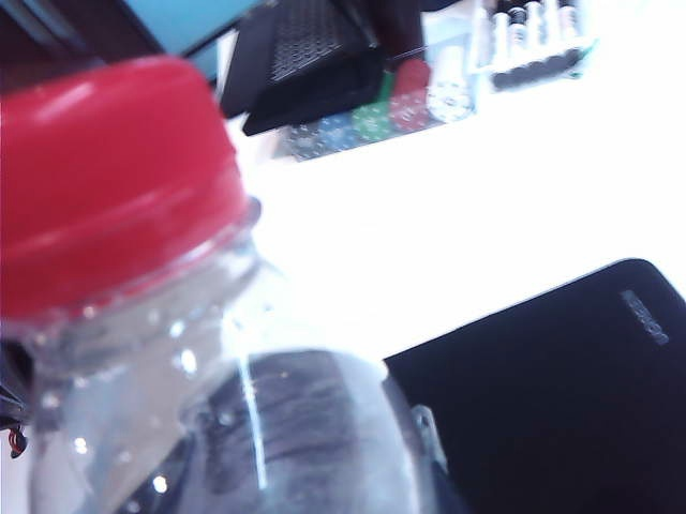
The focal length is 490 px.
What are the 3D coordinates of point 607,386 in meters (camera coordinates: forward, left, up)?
(0.255, -0.134, -0.068)

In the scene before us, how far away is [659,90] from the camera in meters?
0.371

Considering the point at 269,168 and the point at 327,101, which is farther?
the point at 269,168

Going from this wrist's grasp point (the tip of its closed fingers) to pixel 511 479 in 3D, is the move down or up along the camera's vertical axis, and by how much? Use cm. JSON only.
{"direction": "down", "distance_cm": 7.7}

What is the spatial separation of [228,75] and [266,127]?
315 mm

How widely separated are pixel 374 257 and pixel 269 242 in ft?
0.416

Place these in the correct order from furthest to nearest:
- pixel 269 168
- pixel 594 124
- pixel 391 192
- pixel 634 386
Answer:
pixel 269 168 → pixel 391 192 → pixel 594 124 → pixel 634 386

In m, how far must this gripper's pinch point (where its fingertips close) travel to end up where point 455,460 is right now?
0.199

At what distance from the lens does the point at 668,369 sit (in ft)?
0.808

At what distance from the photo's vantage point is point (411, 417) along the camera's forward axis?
296 mm

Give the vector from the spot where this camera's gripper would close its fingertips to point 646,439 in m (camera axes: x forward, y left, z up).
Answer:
(0.136, -0.150, -0.050)

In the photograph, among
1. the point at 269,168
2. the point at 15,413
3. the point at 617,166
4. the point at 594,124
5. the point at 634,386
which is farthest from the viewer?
the point at 269,168

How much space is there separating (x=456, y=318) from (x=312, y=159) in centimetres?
27.7

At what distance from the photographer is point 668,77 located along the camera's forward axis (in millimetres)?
375

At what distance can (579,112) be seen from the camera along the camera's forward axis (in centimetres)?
39.6

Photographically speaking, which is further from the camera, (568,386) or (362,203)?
(362,203)

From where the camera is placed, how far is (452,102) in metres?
0.436

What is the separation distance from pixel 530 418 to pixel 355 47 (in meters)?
0.508

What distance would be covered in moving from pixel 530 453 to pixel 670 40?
35.8cm

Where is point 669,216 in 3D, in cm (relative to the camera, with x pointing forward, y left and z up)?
(30.3, -19.8, 2.4)

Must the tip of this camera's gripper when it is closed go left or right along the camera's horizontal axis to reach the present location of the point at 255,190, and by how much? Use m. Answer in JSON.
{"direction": "left", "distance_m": 0.097}

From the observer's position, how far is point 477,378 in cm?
29.1

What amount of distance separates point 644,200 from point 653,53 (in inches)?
6.47

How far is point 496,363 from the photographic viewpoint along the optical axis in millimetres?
292

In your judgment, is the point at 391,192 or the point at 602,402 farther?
the point at 391,192

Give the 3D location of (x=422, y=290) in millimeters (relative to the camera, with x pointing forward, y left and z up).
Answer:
(356, -54, -26)

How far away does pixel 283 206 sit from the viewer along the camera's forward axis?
0.504m
